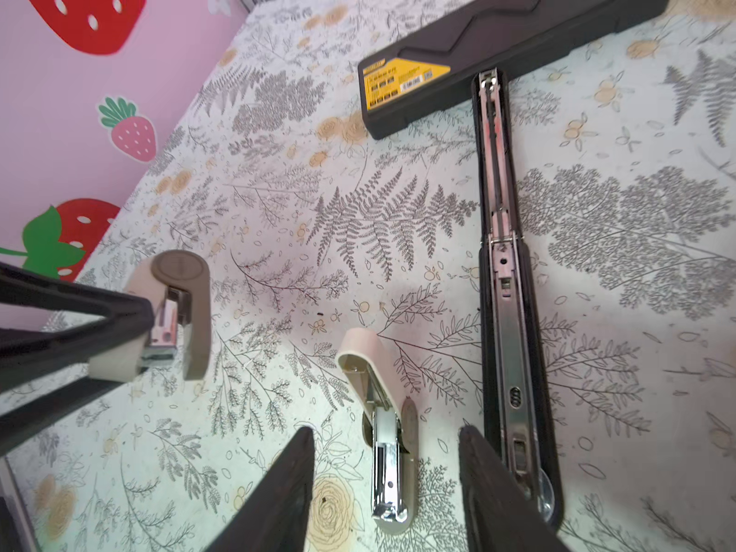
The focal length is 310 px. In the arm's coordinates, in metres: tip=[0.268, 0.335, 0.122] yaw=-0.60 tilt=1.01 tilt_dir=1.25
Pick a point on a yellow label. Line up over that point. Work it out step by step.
Yellow label: at (402, 75)
Going straight down, the gripper lands at: (456, 442)
Gap right in the image ≈ -0.010 m
Gap up in the image ≈ 0.283 m
Image right, in the arm's axes = (cos(yaw), sin(yaw)) = (cos(-0.60), sin(-0.60)) = (0.825, -0.565)
Image up, in the arm's axes = (-sin(yaw), cos(yaw)) = (0.565, 0.825)
Move = gap right · image right + gap up · image up = -0.010 · (0.825, -0.565) + 0.283 · (0.565, 0.825) = (0.152, 0.239) m
New position = tip + move = (0.268, 0.335) + (0.152, 0.239) = (0.420, 0.574) m
Length of the move = √(0.152² + 0.239²) = 0.283 m
Lined up before moving (within 0.02 m)? 0.283 ≥ 0.02, so no
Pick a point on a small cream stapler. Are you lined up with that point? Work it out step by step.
Small cream stapler: at (390, 434)
Going straight down, the gripper lands at: (456, 442)
Gap right in the image ≈ -0.033 m
Gap up in the image ≈ 0.004 m
Image right, in the arm's axes = (cos(yaw), sin(yaw)) = (cos(-0.60), sin(-0.60)) = (0.825, -0.565)
Image up, in the arm's axes = (-sin(yaw), cos(yaw)) = (0.565, 0.825)
Move = gap right · image right + gap up · image up = -0.033 · (0.825, -0.565) + 0.004 · (0.565, 0.825) = (-0.025, 0.022) m
New position = tip + move = (0.268, 0.335) + (-0.025, 0.022) = (0.243, 0.357) m
Length of the move = √((-0.025)² + 0.022²) = 0.033 m
Lined up (within 0.02 m)? 0.033 ≥ 0.02, so no
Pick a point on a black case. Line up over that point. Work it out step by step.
Black case: at (509, 35)
Going straight down, the gripper lands at: (456, 442)
Gap right in the image ≈ 0.084 m
Gap up in the image ≈ 0.276 m
Image right, in the arm's axes = (cos(yaw), sin(yaw)) = (cos(-0.60), sin(-0.60)) = (0.825, -0.565)
Image up, in the arm's axes = (-sin(yaw), cos(yaw)) = (0.565, 0.825)
Move = gap right · image right + gap up · image up = 0.084 · (0.825, -0.565) + 0.276 · (0.565, 0.825) = (0.225, 0.180) m
New position = tip + move = (0.268, 0.335) + (0.225, 0.180) = (0.493, 0.515) m
Length of the move = √(0.225² + 0.180²) = 0.288 m
Lined up before moving (within 0.02 m)? 0.288 ≥ 0.02, so no
